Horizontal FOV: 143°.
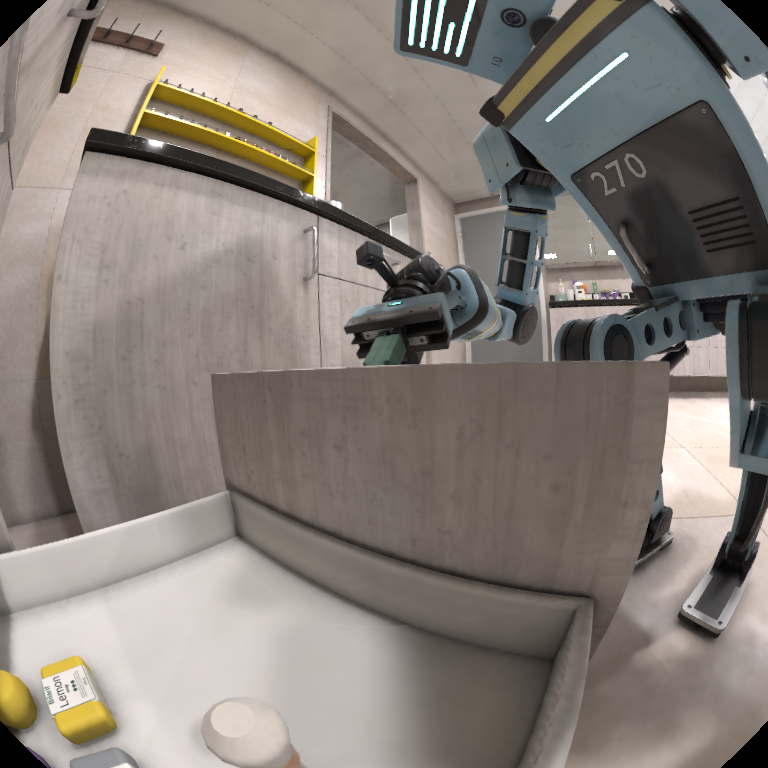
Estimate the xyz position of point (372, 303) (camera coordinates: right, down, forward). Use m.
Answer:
(-0.033, -0.234, 0.874)

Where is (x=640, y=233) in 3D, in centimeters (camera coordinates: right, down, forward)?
(39.3, -23.1, 31.5)

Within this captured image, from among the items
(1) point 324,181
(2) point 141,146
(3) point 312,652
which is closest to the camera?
(3) point 312,652

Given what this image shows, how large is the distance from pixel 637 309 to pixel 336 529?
0.535 metres

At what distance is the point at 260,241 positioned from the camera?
21.42 inches

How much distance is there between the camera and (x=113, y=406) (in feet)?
1.071

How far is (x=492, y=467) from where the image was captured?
191mm

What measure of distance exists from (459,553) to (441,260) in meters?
2.961

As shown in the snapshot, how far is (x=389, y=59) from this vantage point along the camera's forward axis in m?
1.122

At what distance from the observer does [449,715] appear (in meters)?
0.122

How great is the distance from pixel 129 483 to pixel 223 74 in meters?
1.739

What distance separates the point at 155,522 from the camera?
0.281 m

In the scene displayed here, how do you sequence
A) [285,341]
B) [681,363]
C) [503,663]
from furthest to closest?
[681,363], [285,341], [503,663]

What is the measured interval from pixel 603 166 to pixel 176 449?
777 mm

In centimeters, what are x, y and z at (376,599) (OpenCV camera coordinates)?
(-0.7, 20.7, 24.6)

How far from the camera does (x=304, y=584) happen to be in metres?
0.290

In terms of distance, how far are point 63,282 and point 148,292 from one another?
148 millimetres

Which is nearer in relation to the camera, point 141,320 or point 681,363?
point 141,320

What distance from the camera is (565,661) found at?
113 millimetres

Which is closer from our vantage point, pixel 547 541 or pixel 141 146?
pixel 547 541

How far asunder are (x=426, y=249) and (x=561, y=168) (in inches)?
92.52

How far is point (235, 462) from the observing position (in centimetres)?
37.8

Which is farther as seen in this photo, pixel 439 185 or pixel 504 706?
pixel 439 185
